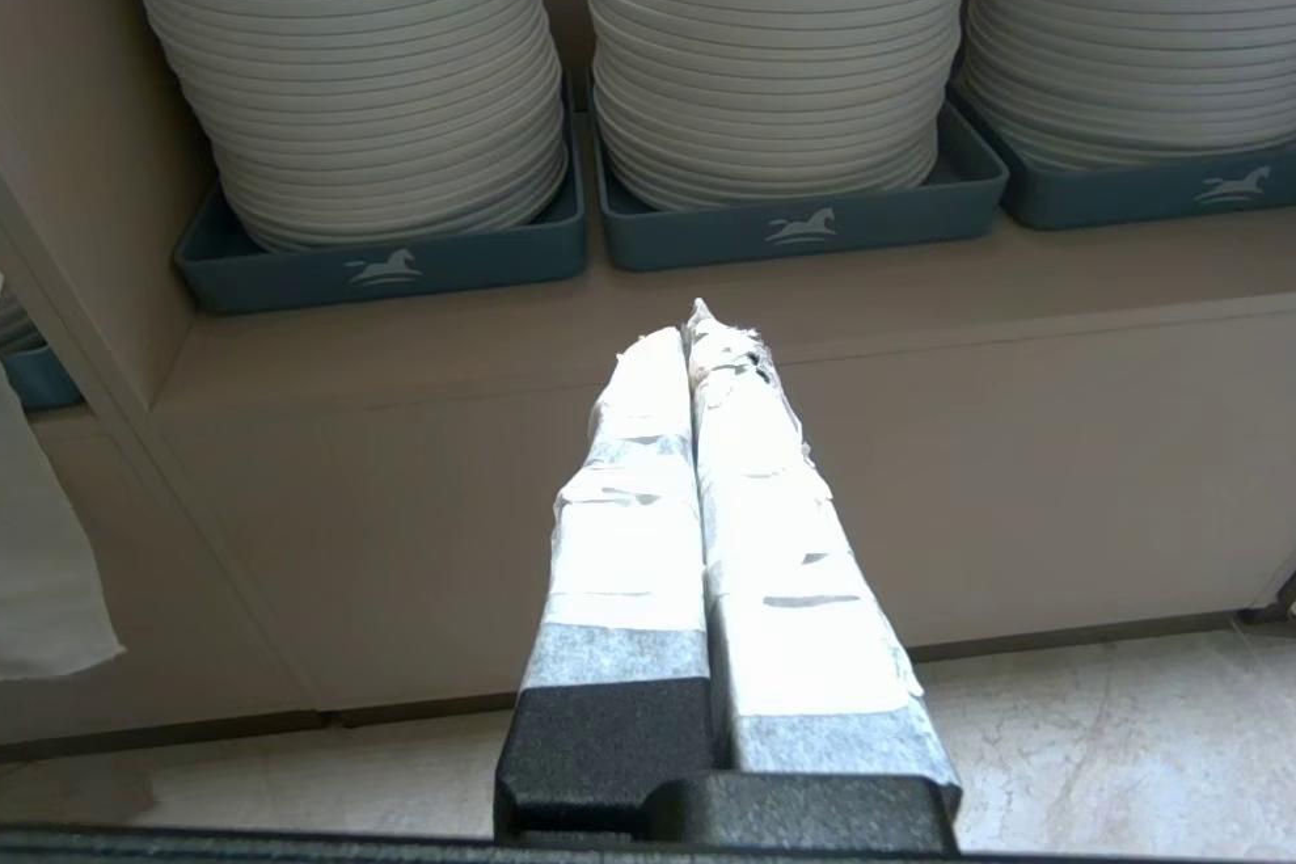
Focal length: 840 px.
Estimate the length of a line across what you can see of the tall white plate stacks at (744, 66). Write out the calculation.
Physical span ~ 21.9 cm
Opposite edges: (592, 66), (950, 66)
Apparent span = 950 - 592 = 358 px
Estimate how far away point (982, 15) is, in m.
0.54
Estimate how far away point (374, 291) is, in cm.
52.5
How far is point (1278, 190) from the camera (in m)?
0.52
